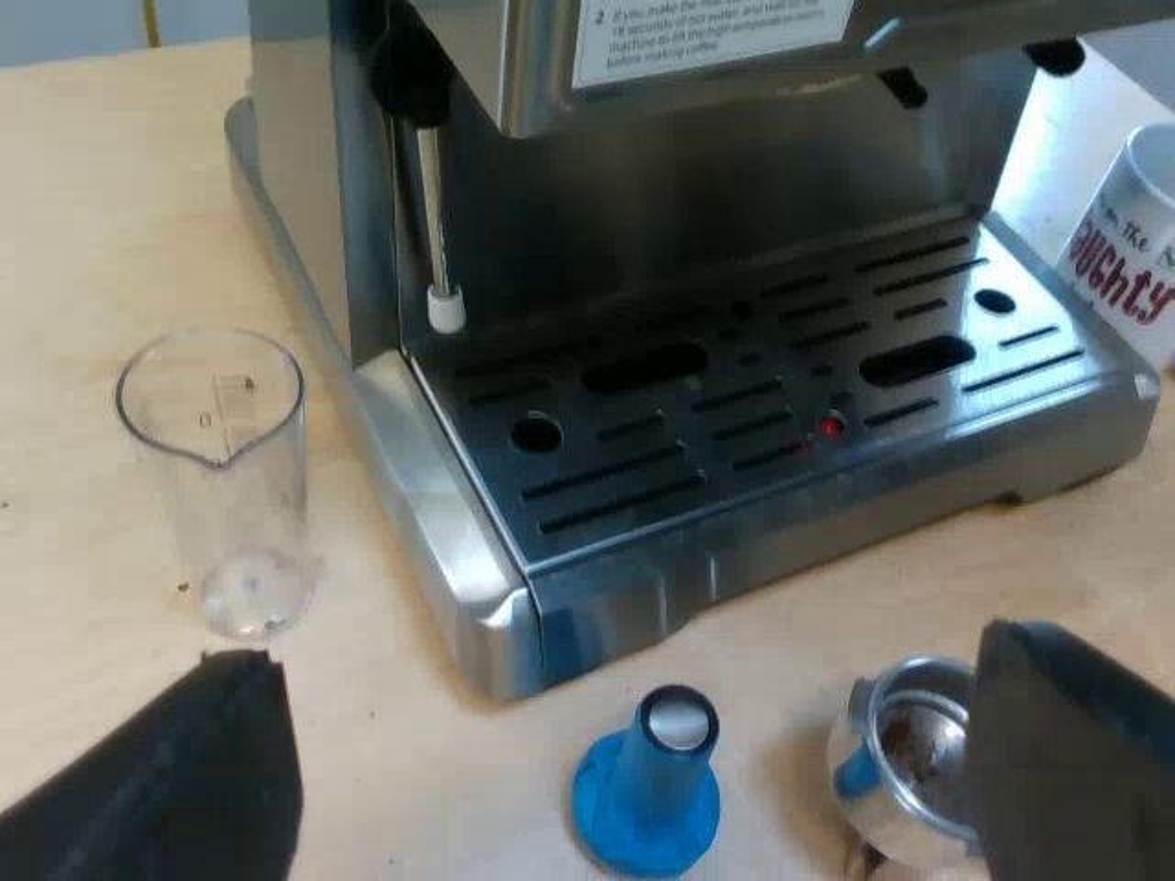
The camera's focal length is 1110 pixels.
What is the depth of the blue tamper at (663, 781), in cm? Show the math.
Real size: about 4.8 cm
Opposite edges: (573, 781), (718, 781)
Size in the image = 718 - 573 = 145 px
Distance = focal length * real size / size in the image = 1110 * 4.8 / 145 = 36.7 cm
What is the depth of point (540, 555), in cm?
37.4
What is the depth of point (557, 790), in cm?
38.3
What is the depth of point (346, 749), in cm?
38.2
